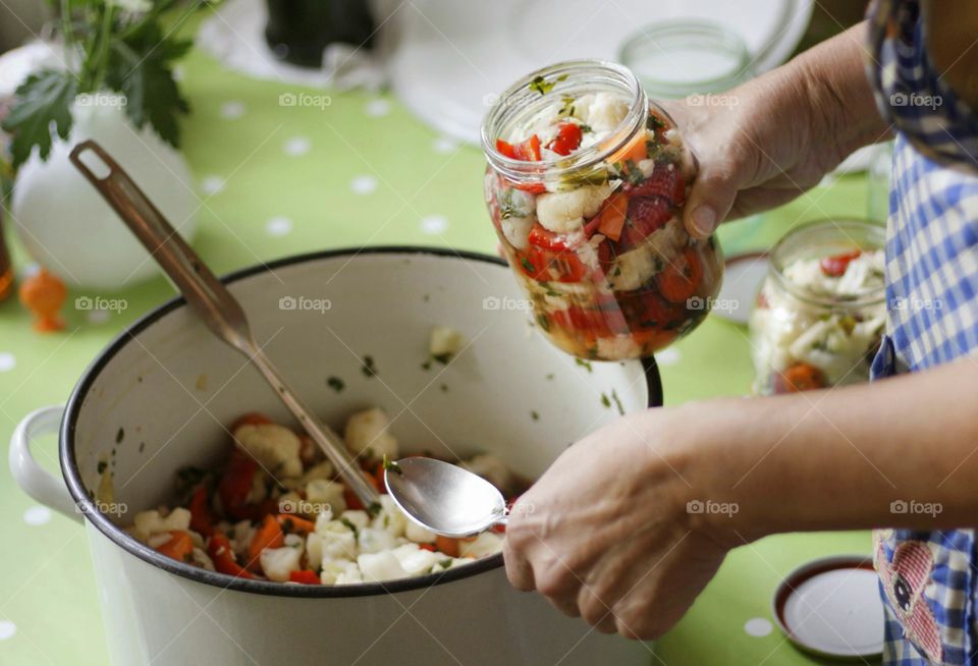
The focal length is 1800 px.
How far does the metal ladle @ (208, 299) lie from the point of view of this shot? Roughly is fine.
I'd say 86 cm.
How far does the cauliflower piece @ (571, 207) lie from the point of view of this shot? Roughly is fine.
I'd say 74 cm.
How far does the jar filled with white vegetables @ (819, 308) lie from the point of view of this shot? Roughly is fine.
I'd say 95 cm.
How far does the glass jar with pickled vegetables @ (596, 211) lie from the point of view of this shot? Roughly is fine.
I'd say 75 cm.
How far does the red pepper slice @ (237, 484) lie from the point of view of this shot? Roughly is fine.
I'd say 90 cm.
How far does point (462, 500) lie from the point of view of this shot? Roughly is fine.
I'd say 77 cm.
